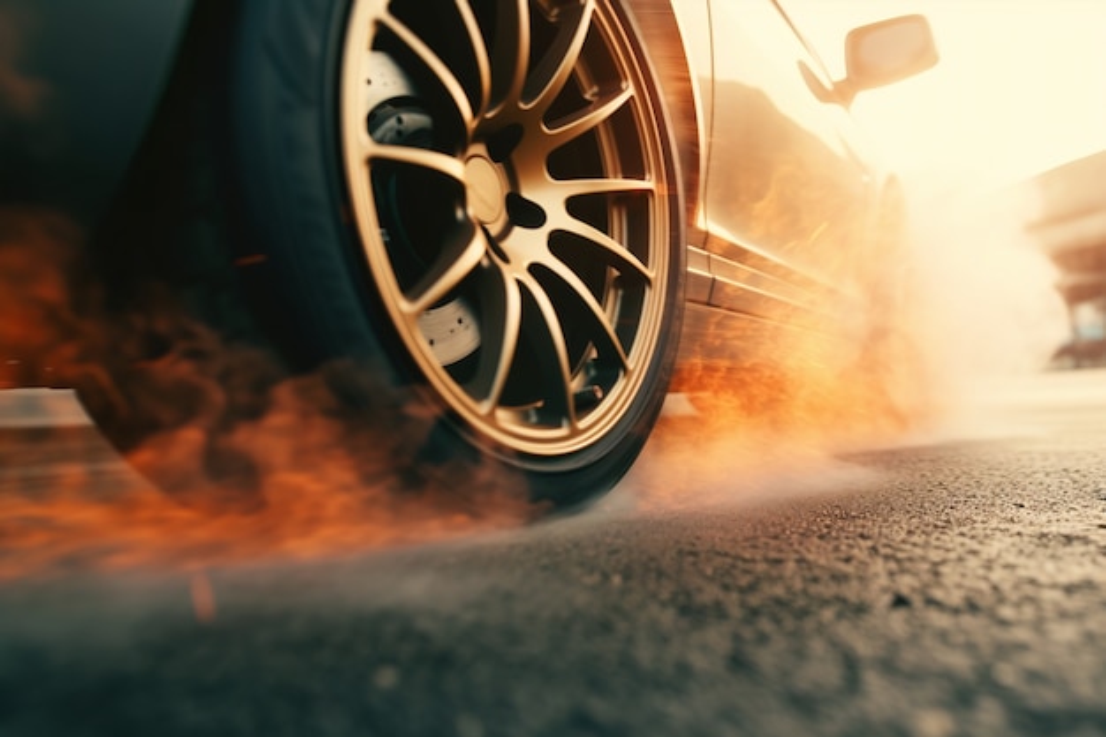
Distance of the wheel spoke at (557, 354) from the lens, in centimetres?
111.3 centimetres
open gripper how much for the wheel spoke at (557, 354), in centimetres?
2.2 centimetres
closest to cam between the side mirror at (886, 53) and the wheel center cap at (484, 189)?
the wheel center cap
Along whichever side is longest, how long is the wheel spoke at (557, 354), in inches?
5.9 inches
